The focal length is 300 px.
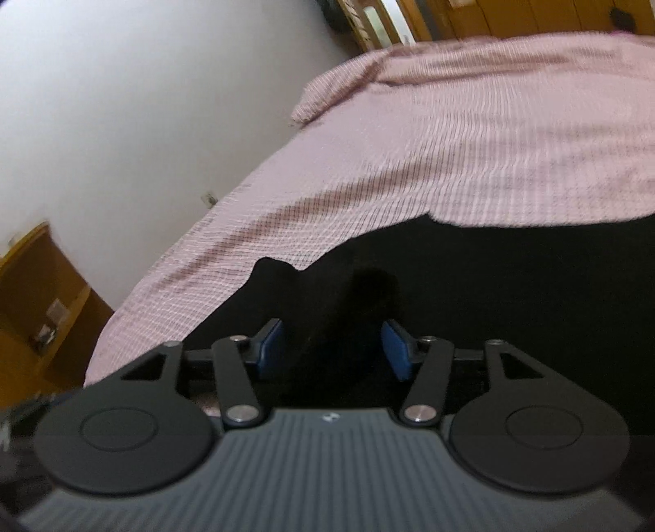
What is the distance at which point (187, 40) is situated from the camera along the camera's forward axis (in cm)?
139.6

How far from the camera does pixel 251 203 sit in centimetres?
57.6

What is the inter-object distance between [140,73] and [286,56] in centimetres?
127.4

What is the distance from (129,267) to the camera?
1.338 metres

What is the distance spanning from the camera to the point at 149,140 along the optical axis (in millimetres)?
1351

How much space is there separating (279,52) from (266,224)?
227.5cm

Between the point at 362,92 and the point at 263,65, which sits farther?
the point at 263,65

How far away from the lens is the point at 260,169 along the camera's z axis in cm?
75.6

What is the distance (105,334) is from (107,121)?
4.293 feet

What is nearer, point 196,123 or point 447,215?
point 447,215

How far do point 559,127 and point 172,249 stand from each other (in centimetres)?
72.8

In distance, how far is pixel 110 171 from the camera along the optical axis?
1202 mm

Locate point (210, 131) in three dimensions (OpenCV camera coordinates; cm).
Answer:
(-77.9, -78.3, 165.7)

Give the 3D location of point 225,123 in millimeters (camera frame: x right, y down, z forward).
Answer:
(-715, -865, 1736)

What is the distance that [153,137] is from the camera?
1.369 metres

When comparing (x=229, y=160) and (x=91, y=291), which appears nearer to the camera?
(x=91, y=291)

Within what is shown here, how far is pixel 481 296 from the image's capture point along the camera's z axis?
0.204 meters
